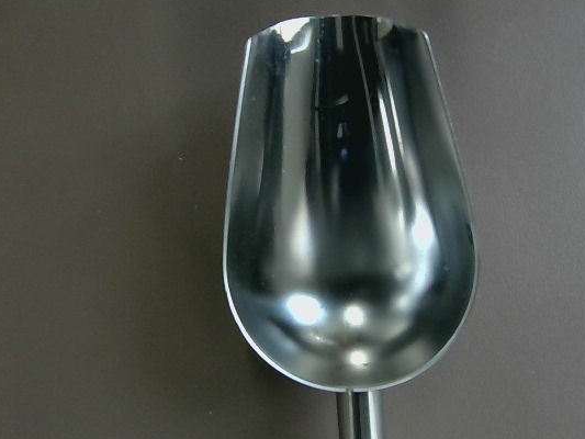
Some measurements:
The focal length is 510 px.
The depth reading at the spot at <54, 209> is 0.246 m.
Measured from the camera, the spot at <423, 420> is 0.226 m away.
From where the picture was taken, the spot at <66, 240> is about 0.245 m away.
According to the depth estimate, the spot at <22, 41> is 0.255 m from the camera.
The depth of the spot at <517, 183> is 0.232 m.
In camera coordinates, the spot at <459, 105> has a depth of 0.238 m.
